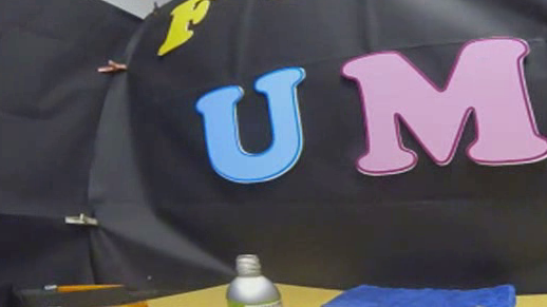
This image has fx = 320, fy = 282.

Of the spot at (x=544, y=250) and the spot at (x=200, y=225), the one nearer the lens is the spot at (x=544, y=250).
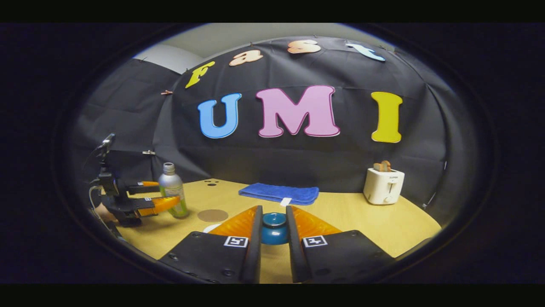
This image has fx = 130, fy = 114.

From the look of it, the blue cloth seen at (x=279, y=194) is 0.527 m from the camera.
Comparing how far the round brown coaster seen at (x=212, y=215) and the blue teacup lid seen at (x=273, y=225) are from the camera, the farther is the round brown coaster.
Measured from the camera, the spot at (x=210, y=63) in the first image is 0.911 m away.
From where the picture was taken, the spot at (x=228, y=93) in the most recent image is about 0.572 m away.
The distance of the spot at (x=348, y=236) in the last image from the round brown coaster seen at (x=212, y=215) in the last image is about 0.403 m.
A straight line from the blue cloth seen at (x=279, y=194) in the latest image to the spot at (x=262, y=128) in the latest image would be 0.342 m long.
